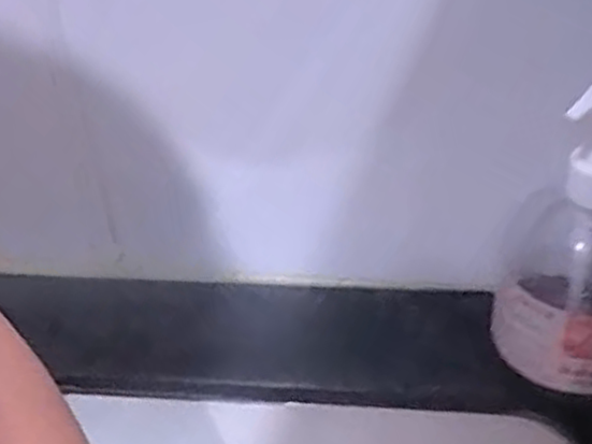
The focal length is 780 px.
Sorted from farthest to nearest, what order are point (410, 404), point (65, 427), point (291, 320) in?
point (291, 320)
point (410, 404)
point (65, 427)

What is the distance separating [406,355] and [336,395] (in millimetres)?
49

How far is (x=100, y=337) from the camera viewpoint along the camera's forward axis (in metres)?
0.466

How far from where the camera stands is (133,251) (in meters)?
0.500

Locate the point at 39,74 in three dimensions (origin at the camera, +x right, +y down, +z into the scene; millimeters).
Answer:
(-147, -84, 449)

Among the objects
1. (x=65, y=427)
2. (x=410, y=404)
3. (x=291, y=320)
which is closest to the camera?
(x=65, y=427)

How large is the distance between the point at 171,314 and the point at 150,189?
7.7 centimetres

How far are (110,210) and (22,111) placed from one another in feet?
0.257

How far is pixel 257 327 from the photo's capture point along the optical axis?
472mm

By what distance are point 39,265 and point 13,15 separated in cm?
16.1

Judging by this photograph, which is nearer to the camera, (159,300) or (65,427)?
(65,427)

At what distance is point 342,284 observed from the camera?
492 mm

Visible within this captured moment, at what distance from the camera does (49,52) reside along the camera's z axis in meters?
0.442

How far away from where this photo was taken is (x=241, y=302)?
49.1 centimetres

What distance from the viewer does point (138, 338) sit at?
0.461m

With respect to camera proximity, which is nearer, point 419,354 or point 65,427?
point 65,427

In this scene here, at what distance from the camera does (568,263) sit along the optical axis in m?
0.416

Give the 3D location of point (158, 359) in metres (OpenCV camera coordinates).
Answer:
(-0.078, 0.078, 0.450)

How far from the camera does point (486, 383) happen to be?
0.430 m

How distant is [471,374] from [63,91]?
11.08 inches

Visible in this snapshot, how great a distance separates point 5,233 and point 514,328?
316mm

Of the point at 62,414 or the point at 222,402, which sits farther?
the point at 222,402

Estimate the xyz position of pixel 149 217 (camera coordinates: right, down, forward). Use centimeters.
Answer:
(-9.0, -0.3, 48.6)
